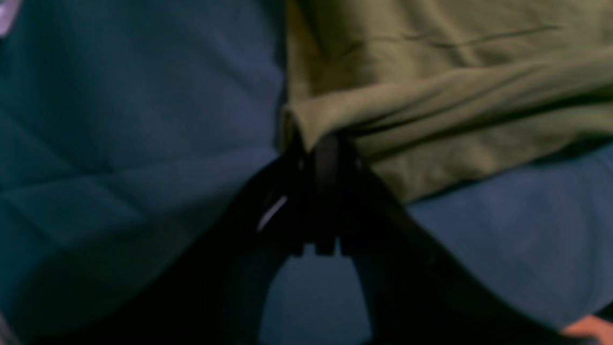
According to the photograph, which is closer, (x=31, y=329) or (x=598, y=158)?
(x=31, y=329)

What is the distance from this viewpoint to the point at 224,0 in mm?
172

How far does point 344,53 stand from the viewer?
0.554 ft

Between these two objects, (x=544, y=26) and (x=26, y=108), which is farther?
(x=544, y=26)

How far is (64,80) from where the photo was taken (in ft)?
0.515

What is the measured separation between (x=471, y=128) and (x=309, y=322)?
0.154 m

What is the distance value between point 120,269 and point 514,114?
249 millimetres

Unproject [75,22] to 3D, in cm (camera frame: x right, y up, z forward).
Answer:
(-12.2, 8.0, 16.0)

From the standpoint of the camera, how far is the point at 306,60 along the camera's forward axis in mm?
173

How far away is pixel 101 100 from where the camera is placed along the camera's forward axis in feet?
0.521

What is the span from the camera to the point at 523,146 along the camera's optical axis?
18.5 cm

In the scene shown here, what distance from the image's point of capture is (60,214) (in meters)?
0.152

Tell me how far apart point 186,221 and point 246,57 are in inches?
3.89

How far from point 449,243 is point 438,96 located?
0.093 metres

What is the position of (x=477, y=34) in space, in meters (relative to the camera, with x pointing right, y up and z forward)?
(0.113, 0.091, 0.186)

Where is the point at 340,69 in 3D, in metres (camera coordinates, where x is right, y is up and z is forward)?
(0.020, 0.060, 0.170)

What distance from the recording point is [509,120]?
181 millimetres

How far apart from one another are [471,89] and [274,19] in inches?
4.93

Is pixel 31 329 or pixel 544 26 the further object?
pixel 544 26

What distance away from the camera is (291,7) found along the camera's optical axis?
0.577 feet

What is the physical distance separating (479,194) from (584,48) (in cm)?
13.3
